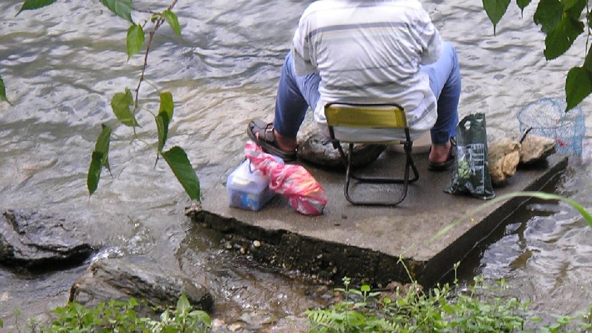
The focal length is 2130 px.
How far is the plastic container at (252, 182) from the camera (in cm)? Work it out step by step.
Edges: (230, 173), (263, 206)
Physical size ≈ 23.5 cm
Size in the image = √((263 - 230)² + (206 - 173)²) = 47 px
Distance from the camera = focal length × physical size / size in the image = 2130 × 23.5 / 47 = 1065.0 cm
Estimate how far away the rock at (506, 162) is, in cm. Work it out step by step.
Edges: (503, 139), (503, 182)
Physical size ≈ 22.4 cm
Size in the image = 182 - 139 = 43 px
Distance from the camera = focal length × physical size / size in the image = 2130 × 22.4 / 43 = 1109.6 cm
